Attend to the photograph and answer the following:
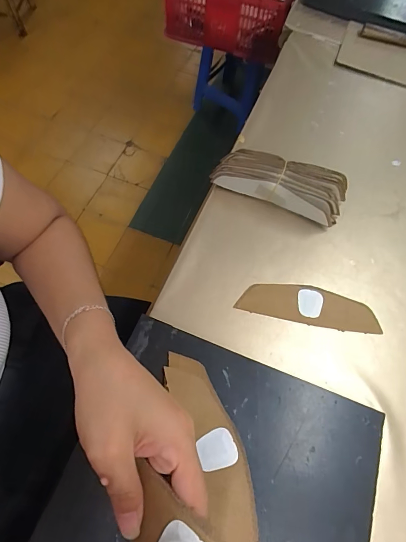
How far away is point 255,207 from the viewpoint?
521 millimetres

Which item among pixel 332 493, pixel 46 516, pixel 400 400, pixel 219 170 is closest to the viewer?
pixel 46 516

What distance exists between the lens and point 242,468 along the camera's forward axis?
30.1 centimetres

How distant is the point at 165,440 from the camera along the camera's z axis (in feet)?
0.638

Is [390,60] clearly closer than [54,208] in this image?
No

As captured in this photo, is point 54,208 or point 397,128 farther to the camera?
point 397,128

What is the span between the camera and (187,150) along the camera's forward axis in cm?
152.2

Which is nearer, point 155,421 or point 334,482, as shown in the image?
point 155,421

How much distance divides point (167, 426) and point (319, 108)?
617 millimetres

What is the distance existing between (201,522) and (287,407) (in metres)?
0.207

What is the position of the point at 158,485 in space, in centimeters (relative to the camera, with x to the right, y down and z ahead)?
(-2.7, 12.9, 19.7)

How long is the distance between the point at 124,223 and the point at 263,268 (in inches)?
37.08

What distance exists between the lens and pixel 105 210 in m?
1.323

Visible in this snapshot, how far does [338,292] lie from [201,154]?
1206 mm

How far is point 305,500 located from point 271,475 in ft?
0.133

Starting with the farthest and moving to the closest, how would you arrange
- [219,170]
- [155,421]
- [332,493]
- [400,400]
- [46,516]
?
[219,170]
[400,400]
[332,493]
[46,516]
[155,421]

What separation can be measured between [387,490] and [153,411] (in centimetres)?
31.5

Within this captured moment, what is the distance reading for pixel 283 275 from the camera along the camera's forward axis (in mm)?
463

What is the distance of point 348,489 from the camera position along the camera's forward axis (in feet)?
1.110

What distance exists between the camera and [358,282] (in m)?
0.468

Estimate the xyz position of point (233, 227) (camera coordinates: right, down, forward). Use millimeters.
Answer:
(47, -67, 510)

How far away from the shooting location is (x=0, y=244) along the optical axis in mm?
308

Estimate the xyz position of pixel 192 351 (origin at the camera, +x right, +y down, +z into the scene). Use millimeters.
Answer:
(-12, 94, 386)
